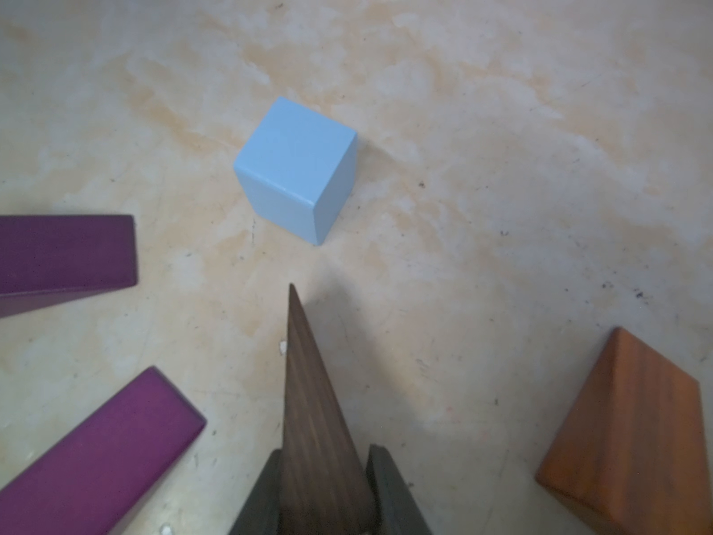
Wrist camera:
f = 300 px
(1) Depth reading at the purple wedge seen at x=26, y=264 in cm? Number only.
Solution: 9.0
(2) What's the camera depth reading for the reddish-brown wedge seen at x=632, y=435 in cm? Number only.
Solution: 8.9
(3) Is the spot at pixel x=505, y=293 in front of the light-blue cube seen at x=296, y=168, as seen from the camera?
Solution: nope
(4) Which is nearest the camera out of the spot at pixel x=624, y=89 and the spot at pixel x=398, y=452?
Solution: spot at pixel x=398, y=452
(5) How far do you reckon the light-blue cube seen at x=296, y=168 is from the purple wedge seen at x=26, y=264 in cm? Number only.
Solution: 9.4
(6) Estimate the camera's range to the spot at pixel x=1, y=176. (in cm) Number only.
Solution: 12.0
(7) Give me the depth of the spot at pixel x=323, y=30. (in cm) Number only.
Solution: 15.2
